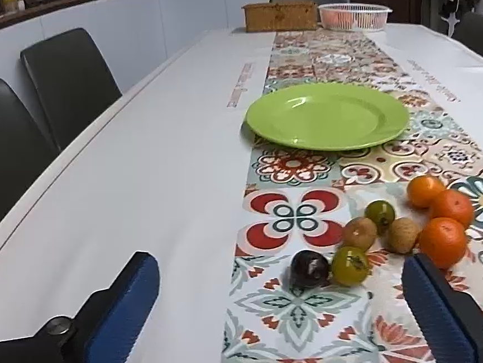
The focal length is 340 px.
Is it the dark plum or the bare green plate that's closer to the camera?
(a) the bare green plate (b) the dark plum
b
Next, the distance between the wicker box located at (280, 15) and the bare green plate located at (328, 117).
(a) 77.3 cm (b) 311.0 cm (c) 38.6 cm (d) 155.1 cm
a
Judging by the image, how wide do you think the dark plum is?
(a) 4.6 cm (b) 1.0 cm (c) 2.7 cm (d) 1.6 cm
c
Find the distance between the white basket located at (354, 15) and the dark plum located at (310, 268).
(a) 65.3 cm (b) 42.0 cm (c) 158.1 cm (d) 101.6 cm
d
